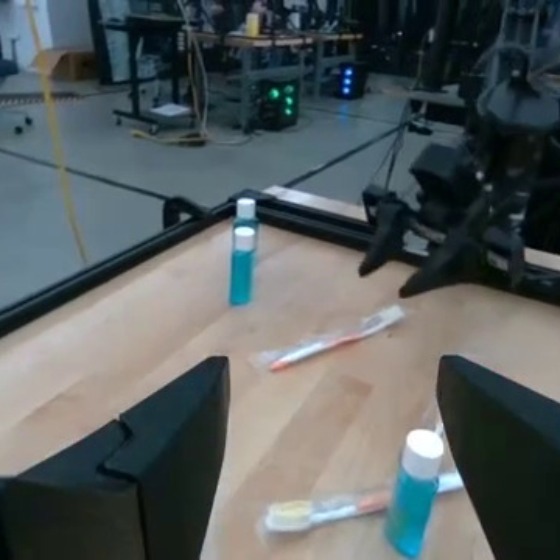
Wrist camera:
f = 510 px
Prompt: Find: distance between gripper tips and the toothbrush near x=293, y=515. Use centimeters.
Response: about 27.1 centimeters

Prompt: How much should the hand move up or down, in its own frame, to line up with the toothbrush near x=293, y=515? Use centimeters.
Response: 21.0 centimeters down

